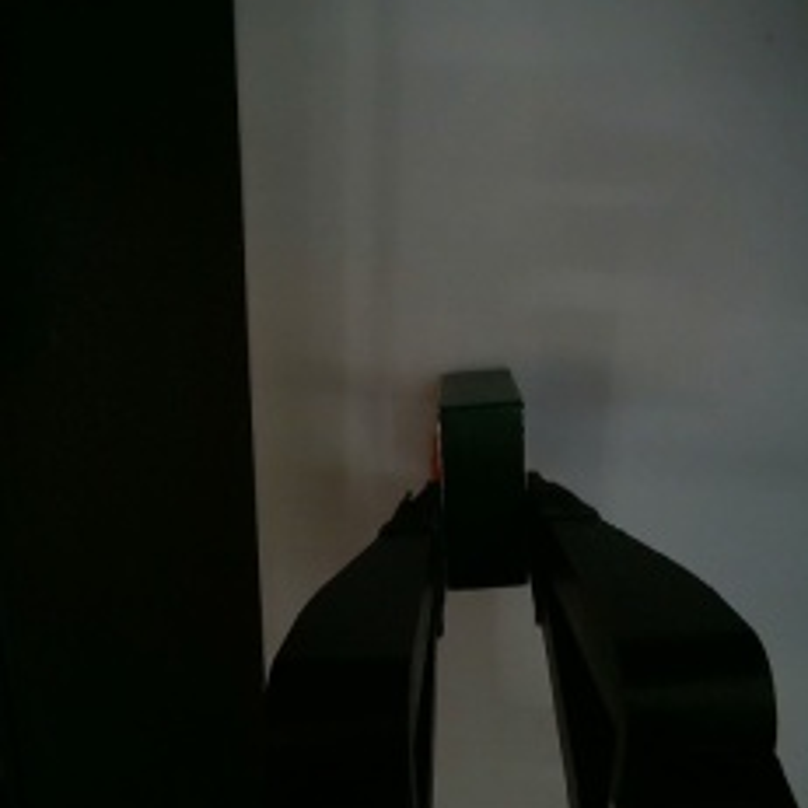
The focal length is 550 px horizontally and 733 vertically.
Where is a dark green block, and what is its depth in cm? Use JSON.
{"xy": [480, 417], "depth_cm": 12.2}
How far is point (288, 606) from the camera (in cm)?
18.8
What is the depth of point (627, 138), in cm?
15.2
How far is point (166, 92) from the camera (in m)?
0.156
